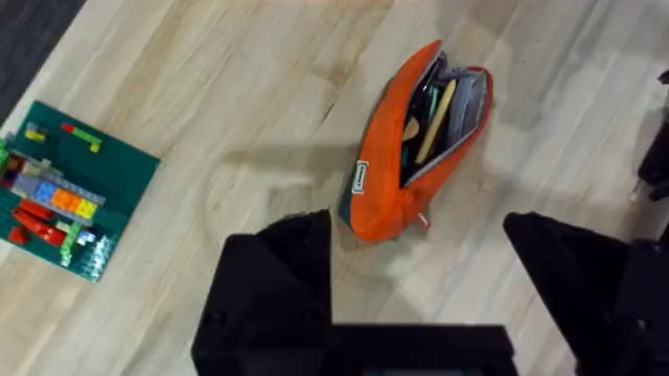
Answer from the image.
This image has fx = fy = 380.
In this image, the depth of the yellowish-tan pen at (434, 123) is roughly 0.432 meters.
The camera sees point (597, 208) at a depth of 0.486 meters.
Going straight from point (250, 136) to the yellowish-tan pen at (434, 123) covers 0.217 meters.
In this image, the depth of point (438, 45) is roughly 0.391 meters.
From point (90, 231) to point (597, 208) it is 0.617 meters.
